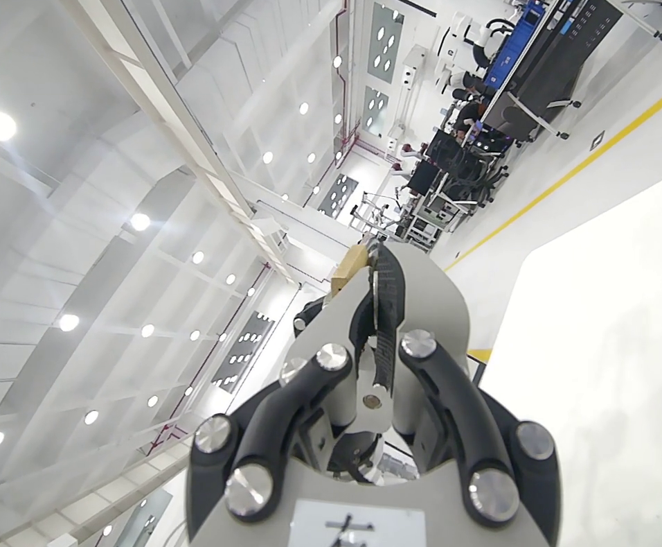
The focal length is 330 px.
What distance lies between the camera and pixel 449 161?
4178 mm

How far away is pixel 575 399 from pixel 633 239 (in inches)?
7.64

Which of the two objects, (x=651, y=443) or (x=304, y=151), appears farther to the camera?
(x=304, y=151)

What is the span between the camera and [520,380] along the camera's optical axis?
44.2 centimetres

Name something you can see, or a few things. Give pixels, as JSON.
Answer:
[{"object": "key", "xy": [371, 397]}]

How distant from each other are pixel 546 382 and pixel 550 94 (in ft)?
10.783

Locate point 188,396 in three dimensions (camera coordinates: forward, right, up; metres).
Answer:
(6.644, -2.783, -2.381)

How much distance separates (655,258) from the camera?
296 millimetres

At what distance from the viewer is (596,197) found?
1.736 meters

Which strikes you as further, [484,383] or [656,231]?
[484,383]

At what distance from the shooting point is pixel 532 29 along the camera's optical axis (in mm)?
2231

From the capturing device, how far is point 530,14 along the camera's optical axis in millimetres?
2203

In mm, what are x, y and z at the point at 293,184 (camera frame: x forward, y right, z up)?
(6735, -735, 1858)

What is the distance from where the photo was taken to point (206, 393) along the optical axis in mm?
6705

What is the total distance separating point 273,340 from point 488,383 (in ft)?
22.068

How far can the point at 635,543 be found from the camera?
0.202 m

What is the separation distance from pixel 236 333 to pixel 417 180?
4657mm
